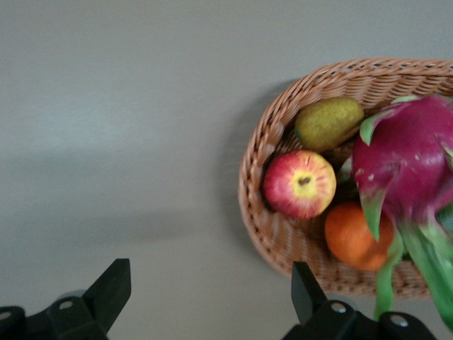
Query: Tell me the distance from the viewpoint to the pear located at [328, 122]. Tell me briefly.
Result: The camera is separated from the pear located at [328, 122] by 26.2 cm.
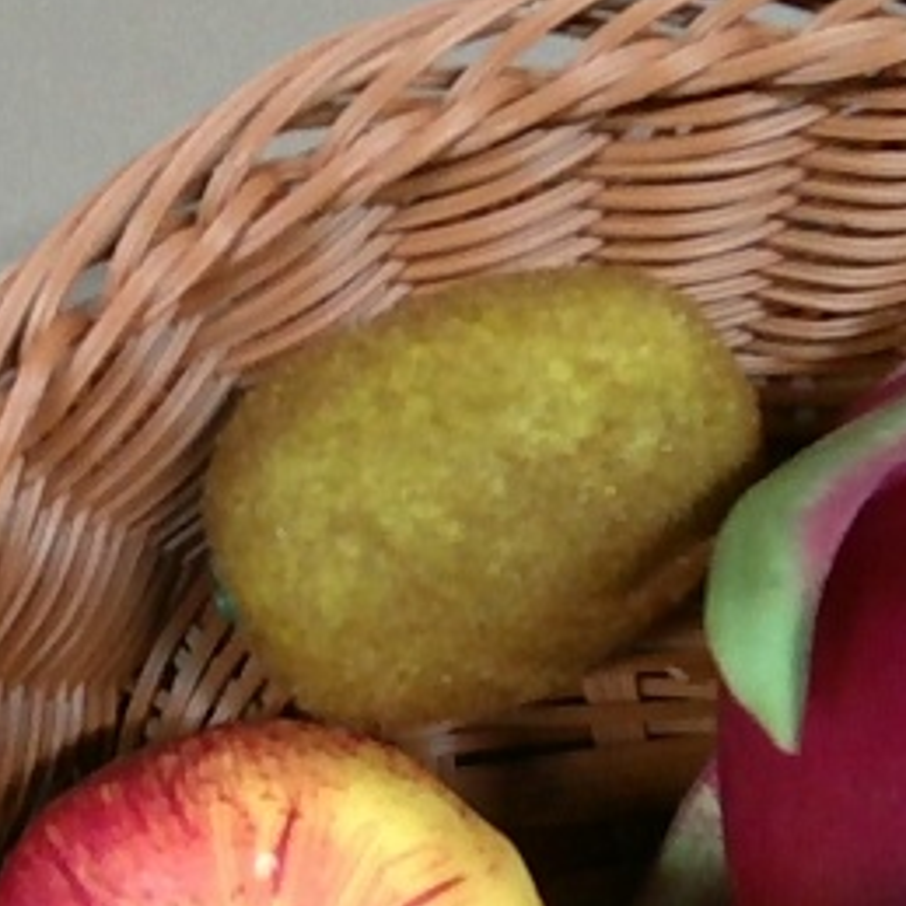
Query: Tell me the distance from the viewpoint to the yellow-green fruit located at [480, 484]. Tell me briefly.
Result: The camera is separated from the yellow-green fruit located at [480, 484] by 14.7 cm.
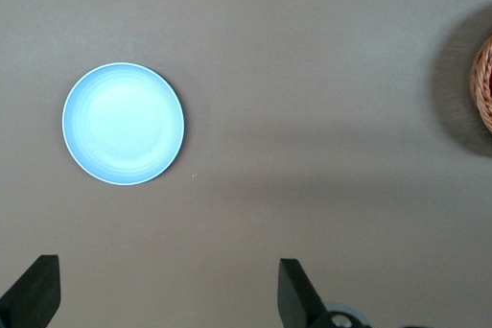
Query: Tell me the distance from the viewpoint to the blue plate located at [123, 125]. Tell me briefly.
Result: The camera is separated from the blue plate located at [123, 125] by 61.6 cm.
